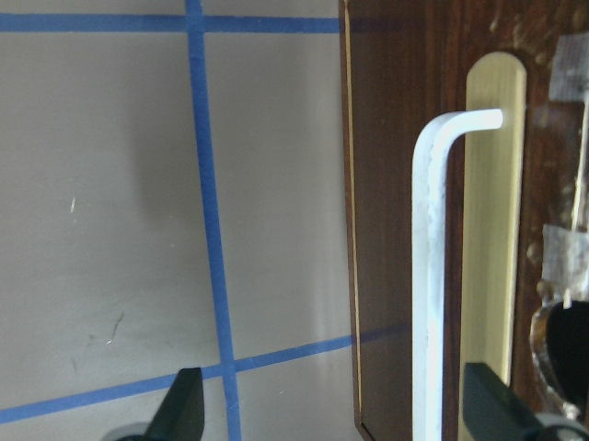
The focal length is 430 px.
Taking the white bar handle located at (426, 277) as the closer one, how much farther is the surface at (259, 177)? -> 12.4 centimetres
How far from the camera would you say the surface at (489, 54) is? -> 16.8 centimetres
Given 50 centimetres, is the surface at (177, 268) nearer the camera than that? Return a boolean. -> true
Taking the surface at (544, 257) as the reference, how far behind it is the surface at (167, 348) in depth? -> 14.7 centimetres
